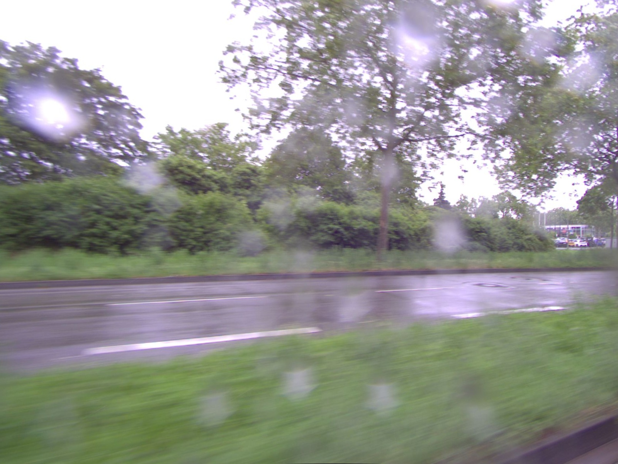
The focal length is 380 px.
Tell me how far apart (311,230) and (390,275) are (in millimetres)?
10820

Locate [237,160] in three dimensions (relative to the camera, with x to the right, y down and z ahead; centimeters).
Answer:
(-599, -580, 3282)

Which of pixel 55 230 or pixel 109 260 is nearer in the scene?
pixel 109 260

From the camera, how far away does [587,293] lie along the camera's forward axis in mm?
6730

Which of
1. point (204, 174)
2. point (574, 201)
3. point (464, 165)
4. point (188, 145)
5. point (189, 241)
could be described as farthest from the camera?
point (574, 201)

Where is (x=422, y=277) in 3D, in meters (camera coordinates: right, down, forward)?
(3.71, 1.44, 12.16)

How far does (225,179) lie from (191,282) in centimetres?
1820

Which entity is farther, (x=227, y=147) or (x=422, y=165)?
(x=227, y=147)

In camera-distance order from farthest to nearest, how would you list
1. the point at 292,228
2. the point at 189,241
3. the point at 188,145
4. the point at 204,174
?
the point at 188,145 > the point at 204,174 > the point at 292,228 > the point at 189,241

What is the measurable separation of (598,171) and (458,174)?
456 inches

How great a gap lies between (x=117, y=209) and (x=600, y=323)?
740 inches

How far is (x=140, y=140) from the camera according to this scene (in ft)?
91.5

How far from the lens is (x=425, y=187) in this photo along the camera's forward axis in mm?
21102

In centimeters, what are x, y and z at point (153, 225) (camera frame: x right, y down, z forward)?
(-766, -31, 1945)

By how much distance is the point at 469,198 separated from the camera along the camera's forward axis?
6886 cm

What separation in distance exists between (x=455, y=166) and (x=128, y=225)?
608 inches

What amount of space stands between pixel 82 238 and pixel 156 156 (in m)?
14.9

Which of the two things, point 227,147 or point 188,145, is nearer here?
point 227,147

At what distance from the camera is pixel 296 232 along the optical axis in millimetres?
23678

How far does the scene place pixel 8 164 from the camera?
21.5 meters

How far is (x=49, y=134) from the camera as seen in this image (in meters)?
22.8

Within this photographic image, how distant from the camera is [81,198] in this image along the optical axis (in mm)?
18330

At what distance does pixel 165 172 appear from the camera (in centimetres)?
2784
